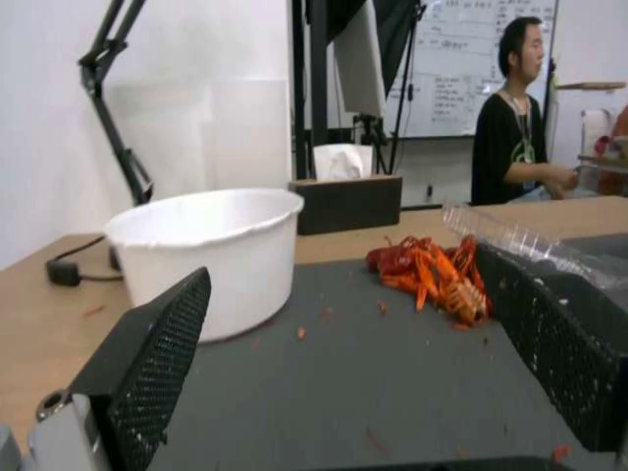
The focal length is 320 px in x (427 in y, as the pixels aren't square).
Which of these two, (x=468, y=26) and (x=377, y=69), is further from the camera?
(x=468, y=26)

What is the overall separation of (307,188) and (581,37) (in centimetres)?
323.2

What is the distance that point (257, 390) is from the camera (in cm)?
28.7

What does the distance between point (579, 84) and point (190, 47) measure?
123.87 inches

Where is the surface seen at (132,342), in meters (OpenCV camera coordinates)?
(-0.047, 0.019, 0.080)

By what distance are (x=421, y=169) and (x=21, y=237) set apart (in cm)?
274.5

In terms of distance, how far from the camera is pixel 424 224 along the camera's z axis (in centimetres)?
69.1

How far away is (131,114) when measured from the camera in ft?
2.160

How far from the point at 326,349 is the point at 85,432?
11.01 inches

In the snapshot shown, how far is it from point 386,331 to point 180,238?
1.029ft

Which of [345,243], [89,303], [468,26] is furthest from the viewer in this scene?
[468,26]

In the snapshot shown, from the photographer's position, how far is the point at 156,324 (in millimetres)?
85

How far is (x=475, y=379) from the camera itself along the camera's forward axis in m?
0.284

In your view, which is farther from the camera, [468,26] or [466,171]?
[466,171]

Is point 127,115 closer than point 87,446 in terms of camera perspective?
No

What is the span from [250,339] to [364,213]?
385mm

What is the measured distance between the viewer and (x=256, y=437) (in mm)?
244

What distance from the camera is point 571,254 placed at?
47.2cm

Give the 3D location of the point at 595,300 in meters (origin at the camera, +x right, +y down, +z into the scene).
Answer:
(0.071, 0.011, 0.079)

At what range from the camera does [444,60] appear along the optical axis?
8.026 feet

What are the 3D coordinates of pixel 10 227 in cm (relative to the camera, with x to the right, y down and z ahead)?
(-65.6, -2.2, 67.2)

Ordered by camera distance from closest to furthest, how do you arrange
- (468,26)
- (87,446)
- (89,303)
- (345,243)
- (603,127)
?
(87,446) < (89,303) < (345,243) < (603,127) < (468,26)

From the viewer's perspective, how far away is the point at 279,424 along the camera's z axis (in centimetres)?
25.4
